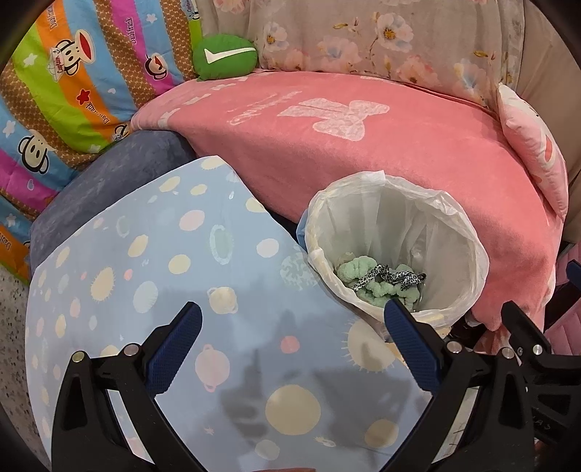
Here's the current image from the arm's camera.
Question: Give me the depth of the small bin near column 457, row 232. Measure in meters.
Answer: 0.267 meters

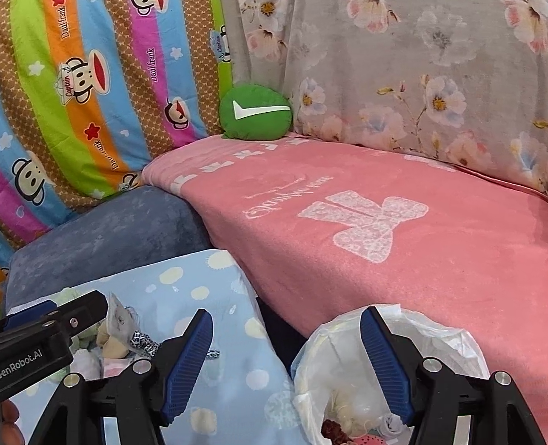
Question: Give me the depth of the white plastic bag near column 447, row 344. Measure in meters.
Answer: 0.262 meters

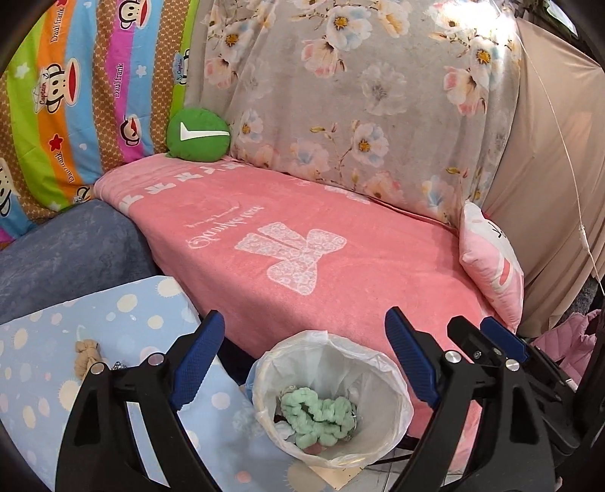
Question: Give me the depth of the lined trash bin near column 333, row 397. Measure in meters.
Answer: 0.450 meters

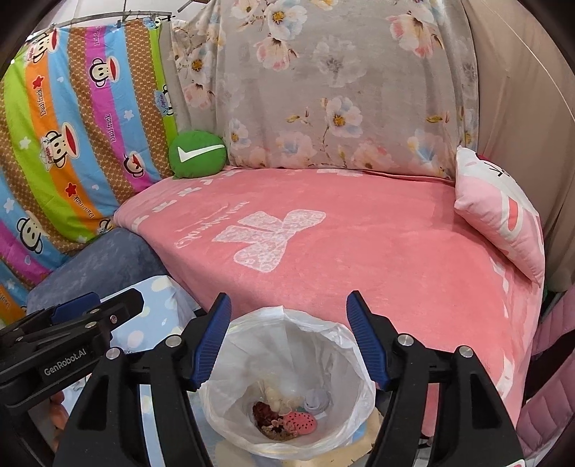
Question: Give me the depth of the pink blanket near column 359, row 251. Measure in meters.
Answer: 0.447 meters

